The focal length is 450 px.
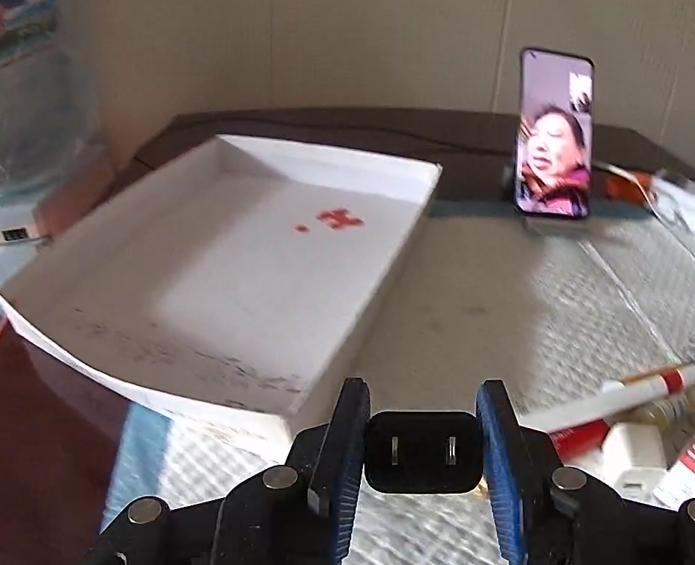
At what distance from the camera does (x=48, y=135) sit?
0.568 meters

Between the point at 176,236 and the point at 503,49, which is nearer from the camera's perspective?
the point at 176,236

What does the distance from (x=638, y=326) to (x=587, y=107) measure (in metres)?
0.212

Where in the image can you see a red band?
(673,381)

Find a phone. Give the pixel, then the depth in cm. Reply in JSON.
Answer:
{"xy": [556, 141], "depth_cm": 36.4}

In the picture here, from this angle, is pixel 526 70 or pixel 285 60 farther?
pixel 285 60

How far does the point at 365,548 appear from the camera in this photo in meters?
0.169

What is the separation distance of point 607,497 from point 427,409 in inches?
6.71

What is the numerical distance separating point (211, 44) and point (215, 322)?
1.951ft

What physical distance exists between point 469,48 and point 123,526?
791mm

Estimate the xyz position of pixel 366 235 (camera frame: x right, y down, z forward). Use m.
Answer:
(0.015, -0.039, 0.372)

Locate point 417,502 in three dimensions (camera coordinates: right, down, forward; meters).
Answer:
(0.029, 0.099, 0.186)

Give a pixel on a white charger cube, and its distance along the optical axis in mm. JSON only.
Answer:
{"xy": [637, 457], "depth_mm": 167}

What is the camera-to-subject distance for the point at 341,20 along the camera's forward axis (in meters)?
0.656

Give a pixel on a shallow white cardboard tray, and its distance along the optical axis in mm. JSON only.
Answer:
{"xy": [250, 255], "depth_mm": 348}

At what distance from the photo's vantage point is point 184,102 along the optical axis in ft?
2.394

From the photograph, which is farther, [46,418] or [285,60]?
[285,60]

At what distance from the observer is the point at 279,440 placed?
0.617 ft

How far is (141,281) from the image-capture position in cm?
32.1

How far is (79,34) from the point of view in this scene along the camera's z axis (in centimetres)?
62.3

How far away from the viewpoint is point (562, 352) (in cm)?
25.8

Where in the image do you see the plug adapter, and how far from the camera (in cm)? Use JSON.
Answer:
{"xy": [423, 451], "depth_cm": 10.1}
